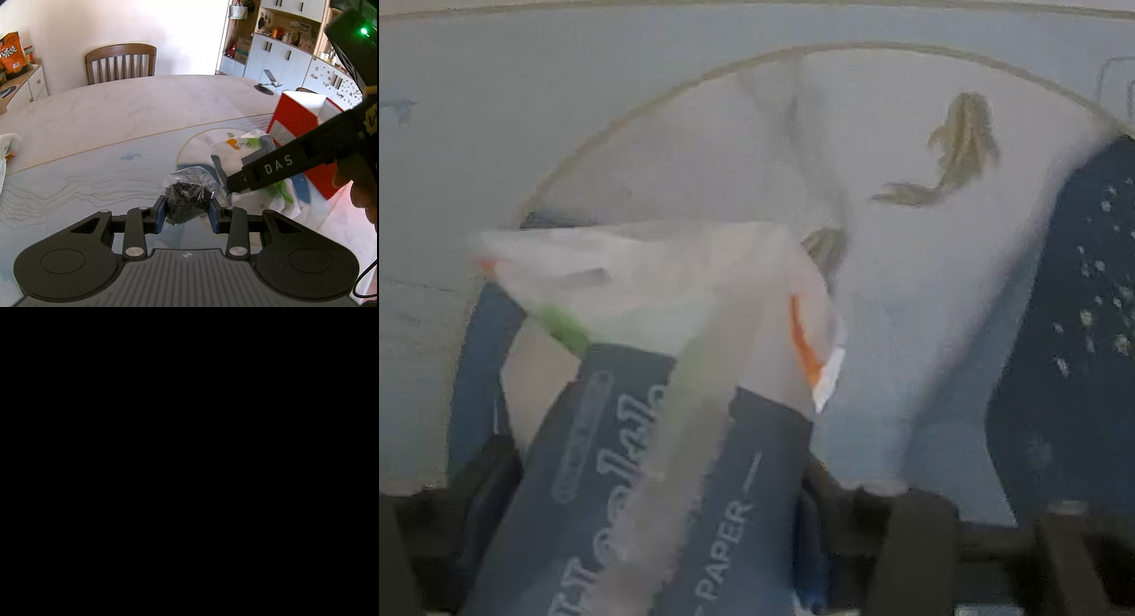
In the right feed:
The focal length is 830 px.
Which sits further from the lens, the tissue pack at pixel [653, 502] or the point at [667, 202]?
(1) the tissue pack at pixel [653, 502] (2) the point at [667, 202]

(2) the point at [667, 202]

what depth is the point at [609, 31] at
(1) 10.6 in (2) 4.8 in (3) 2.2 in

(1) 10.6 in

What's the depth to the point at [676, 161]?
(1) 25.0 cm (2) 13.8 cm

(1) 25.0 cm

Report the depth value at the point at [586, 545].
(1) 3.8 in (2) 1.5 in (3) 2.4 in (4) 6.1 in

(1) 3.8 in

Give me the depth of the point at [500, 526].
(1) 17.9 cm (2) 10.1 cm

(2) 10.1 cm

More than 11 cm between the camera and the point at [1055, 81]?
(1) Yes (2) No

(1) Yes

